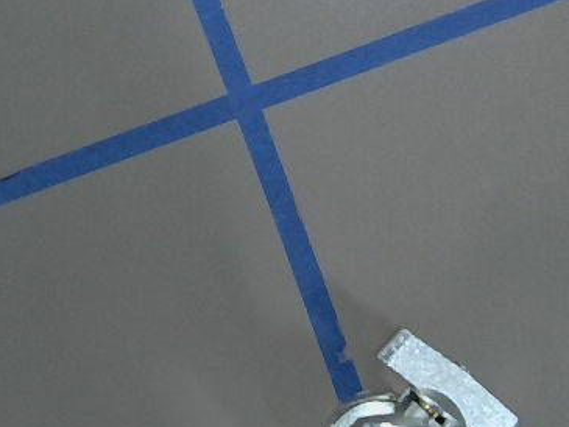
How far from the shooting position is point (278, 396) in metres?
0.269

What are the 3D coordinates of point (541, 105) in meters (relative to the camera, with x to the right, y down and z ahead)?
(0.097, -0.041, 0.266)

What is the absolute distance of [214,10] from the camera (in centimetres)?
27.8

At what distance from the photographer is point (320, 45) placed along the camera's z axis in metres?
0.274

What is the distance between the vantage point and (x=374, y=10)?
27.3cm

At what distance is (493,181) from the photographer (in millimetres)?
266

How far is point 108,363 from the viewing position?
27.4 centimetres

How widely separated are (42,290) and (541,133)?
19.7cm

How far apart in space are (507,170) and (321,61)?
0.082 metres

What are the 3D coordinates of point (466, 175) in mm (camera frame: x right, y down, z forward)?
(69, -14, 267)

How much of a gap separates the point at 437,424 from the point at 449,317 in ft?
0.199

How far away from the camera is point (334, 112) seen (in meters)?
0.272

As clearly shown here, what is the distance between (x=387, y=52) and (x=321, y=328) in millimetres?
107

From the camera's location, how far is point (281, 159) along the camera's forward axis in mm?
273

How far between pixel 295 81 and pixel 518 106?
0.279 feet

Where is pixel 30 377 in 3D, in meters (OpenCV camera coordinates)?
(-0.094, 0.061, 0.276)

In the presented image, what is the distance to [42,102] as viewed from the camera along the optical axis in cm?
28.1

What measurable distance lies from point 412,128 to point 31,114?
5.67 inches
